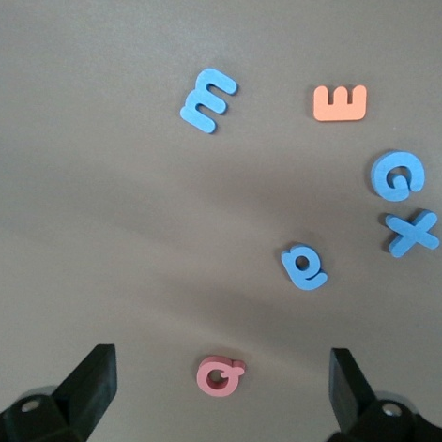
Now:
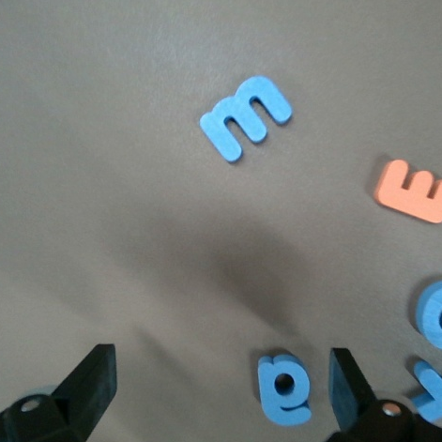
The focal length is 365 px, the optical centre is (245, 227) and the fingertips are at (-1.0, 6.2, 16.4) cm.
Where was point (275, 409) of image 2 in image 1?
[302, 281]
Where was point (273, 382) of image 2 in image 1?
[295, 264]
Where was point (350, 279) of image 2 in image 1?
[320, 178]
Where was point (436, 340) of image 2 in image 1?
[390, 196]
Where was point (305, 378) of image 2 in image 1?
[314, 254]
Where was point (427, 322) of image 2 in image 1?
[380, 187]
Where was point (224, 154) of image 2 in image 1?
[204, 129]
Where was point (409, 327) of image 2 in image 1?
[371, 195]
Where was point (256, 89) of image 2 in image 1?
[207, 78]
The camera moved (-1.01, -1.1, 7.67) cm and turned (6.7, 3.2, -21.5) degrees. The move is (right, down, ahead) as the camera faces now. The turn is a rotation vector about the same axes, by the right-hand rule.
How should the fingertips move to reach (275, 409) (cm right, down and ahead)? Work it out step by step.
In image 1: (302, 281)
Lens distortion: small
With the camera's turn undone = (302, 281) rotated by (-6.7, -3.2, 21.5) degrees = (251, 338)
Disparity in y = 338 - 409 = -71 px
Pixels from centre = 338 - 227 = 111 px
Depth = (focal length * move down - pixels from centre * move ahead) / disparity = (365 * (-1.1) - 111 * 7.67) / (-71) = (-401.5 - 851.37) / (-71) = -1252.87 / (-71) = 17.6 cm
Right of the camera = (x - centre x) * depth / focal length = (275 - 245) * 17.6 / 365 = 1.4 cm
Down from the camera = (y - centre y) * depth / focal length = (409 - 227) * 17.6 / 365 = 8.8 cm
From the fingertips = (right, down, depth) - fingertips = (1.4, 8.8, 17.6) - (-1.0, 6.2, 16.4) = (2.4, 2.6, 1.2) cm
Would the fingertips close on that exact spot? no
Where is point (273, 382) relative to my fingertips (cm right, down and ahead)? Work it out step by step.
In image 1: (295, 264)
Lens distortion: small
With the camera's turn undone = (295, 264) rotated by (-6.7, -3.2, 21.5) degrees = (250, 319)
Disparity in y = 319 - 382 = -63 px
Pixels from centre = 319 - 227 = 92 px
Depth = (focal length * move down - pixels from centre * move ahead) / disparity = (365 * (-1.1) - 92 * 7.67) / (-63) = (-401.5 - 705.64) / (-63) = -1107.14 / (-63) = 17.6 cm
Right of the camera = (x - centre x) * depth / focal length = (273 - 245) * 17.6 / 365 = 1.4 cm
Down from the camera = (y - centre y) * depth / focal length = (382 - 227) * 17.6 / 365 = 7.5 cm
From the fingertips = (right, down, depth) - fingertips = (1.4, 7.5, 17.6) - (-1.0, 6.2, 16.4) = (2.4, 1.3, 1.2) cm
Would the fingertips close on that exact spot? maybe
